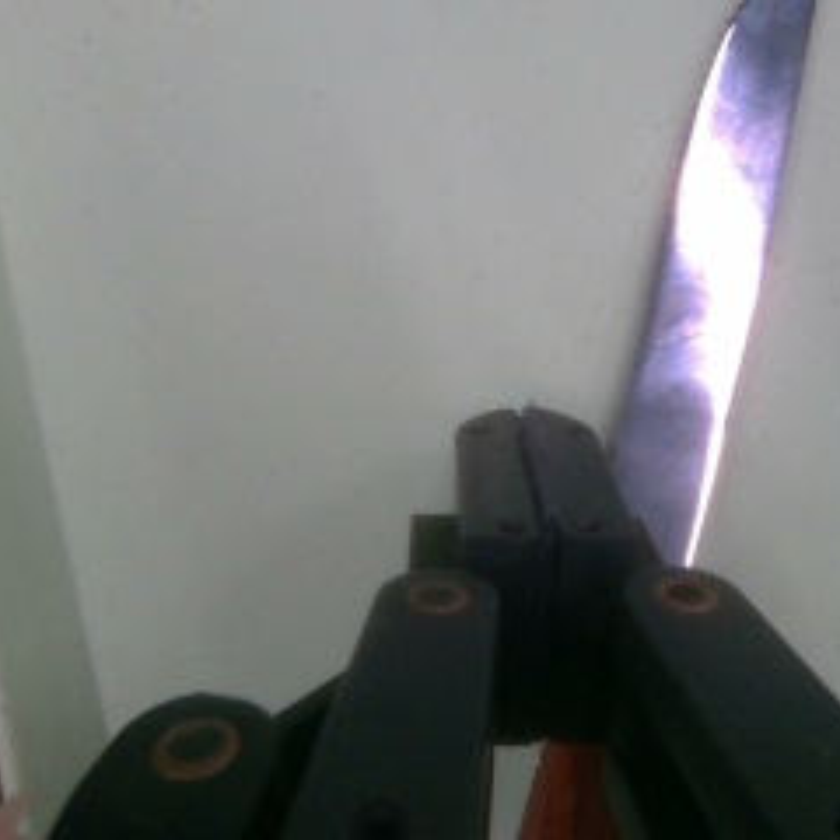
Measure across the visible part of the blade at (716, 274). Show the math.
Real size ≈ 1.4 cm
Edge pixels: (661, 262), (756, 284)
Size in pixels = √((756 − 661)² + (284 − 262)²) = 98 px
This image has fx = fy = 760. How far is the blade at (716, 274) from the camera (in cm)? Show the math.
Distance = focal length × real size / size in pixels = 760 × 1.4 / 98 = 10.9 cm
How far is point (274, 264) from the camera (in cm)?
12.0
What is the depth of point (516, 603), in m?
0.075
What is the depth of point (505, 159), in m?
0.117
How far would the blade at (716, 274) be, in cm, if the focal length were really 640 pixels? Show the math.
Distance = focal length × real size / size in pixels = 640 × 1.4 / 98 = 9.1 cm
